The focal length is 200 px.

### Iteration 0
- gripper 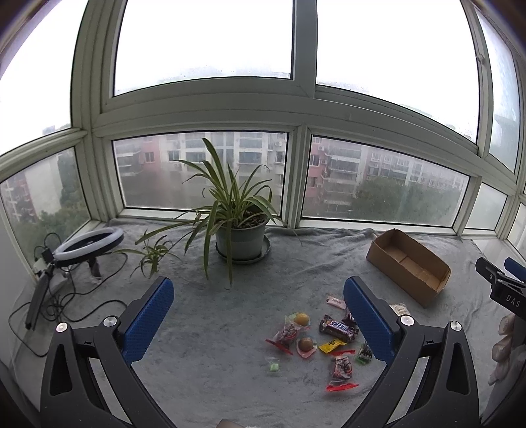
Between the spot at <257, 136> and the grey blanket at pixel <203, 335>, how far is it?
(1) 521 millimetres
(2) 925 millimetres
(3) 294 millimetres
(1) 521 millimetres
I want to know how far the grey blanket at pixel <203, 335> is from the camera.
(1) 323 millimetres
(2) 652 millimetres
(1) 323 millimetres

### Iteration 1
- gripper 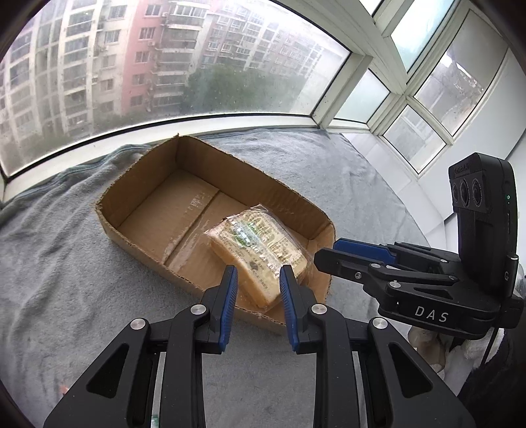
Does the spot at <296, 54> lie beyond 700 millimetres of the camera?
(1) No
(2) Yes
(1) No

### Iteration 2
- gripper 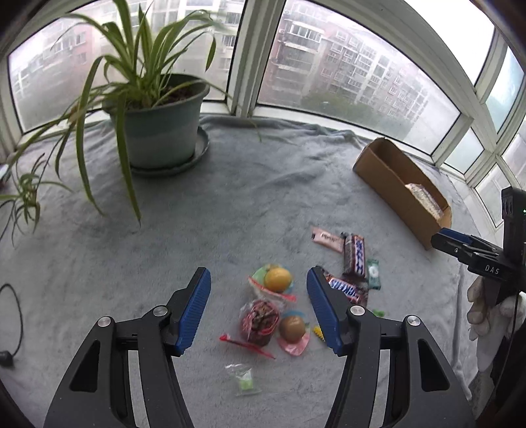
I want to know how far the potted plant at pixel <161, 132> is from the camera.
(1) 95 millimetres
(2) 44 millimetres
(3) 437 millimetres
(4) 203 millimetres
(4) 203 millimetres
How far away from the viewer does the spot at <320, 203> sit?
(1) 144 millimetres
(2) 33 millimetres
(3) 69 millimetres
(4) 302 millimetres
(4) 302 millimetres
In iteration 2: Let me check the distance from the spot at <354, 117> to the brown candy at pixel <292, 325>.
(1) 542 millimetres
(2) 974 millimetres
(1) 542 millimetres

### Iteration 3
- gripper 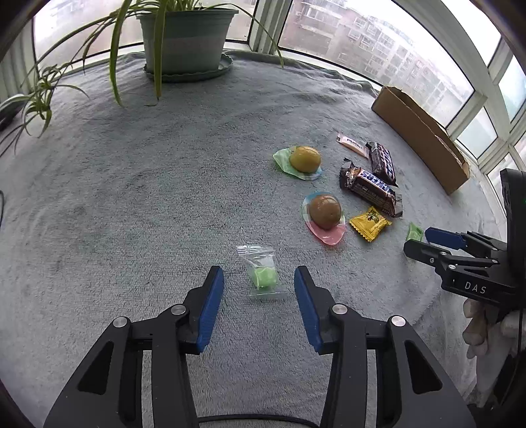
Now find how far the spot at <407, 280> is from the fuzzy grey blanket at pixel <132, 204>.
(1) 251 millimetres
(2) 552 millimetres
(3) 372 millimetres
(1) 251 millimetres
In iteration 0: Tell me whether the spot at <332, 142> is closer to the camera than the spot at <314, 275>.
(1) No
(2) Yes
(1) No
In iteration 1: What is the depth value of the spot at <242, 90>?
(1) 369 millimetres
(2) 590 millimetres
(1) 369 millimetres

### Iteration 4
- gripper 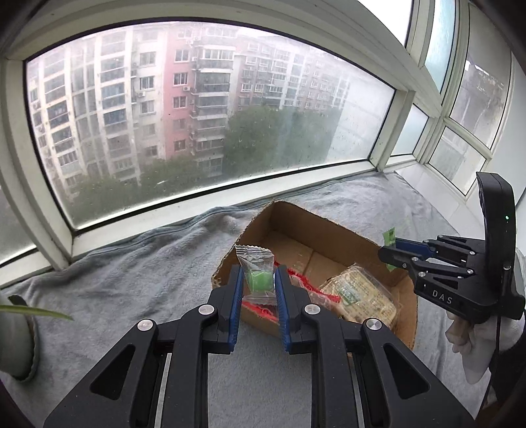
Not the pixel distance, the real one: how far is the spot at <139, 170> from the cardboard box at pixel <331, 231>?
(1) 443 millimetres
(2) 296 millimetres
(2) 296 millimetres

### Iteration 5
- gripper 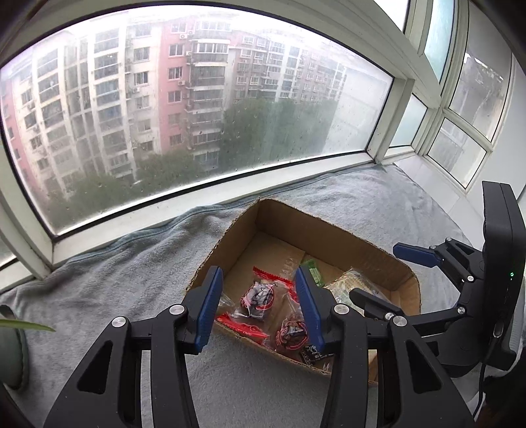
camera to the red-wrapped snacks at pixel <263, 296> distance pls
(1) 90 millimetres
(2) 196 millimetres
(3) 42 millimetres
(2) 196 millimetres
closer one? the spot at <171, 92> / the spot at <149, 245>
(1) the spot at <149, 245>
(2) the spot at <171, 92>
(2) the spot at <171, 92>
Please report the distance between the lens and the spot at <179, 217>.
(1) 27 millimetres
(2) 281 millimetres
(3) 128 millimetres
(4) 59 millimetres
(2) 281 millimetres
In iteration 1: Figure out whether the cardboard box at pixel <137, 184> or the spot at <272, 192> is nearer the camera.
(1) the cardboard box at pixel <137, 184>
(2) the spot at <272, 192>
(1) the cardboard box at pixel <137, 184>
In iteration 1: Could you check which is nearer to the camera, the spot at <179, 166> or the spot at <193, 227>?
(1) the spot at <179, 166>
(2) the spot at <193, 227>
(2) the spot at <193, 227>
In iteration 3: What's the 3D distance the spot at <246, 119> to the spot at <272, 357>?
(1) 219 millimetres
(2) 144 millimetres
(1) 219 millimetres
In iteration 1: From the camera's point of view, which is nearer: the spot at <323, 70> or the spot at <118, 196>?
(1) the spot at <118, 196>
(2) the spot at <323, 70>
(1) the spot at <118, 196>
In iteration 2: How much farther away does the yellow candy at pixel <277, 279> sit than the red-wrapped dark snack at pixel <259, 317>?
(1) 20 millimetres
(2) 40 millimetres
(2) 40 millimetres
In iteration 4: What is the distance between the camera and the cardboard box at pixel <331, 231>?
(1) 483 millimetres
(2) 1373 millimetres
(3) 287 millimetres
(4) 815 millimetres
(3) 287 millimetres
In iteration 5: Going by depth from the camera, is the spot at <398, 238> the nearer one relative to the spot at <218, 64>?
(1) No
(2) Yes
(1) No
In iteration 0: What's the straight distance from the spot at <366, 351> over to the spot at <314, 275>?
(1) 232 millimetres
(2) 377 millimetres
(1) 232 millimetres
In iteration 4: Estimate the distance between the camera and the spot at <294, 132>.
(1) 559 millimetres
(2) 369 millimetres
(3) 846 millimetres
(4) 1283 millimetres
(2) 369 millimetres
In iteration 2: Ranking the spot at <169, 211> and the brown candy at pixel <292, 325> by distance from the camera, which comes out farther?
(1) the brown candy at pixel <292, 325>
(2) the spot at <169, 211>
(2) the spot at <169, 211>
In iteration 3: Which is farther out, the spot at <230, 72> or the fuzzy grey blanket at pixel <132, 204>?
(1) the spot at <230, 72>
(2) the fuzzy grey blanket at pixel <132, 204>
(1) the spot at <230, 72>
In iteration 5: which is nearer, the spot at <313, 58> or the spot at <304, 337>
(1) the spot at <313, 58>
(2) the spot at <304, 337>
(2) the spot at <304, 337>
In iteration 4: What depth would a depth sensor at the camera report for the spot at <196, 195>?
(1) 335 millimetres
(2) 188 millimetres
(1) 335 millimetres
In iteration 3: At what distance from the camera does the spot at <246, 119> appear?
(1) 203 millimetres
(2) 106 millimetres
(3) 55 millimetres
(1) 203 millimetres
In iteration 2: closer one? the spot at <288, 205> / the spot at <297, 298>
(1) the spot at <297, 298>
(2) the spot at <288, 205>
(1) the spot at <297, 298>
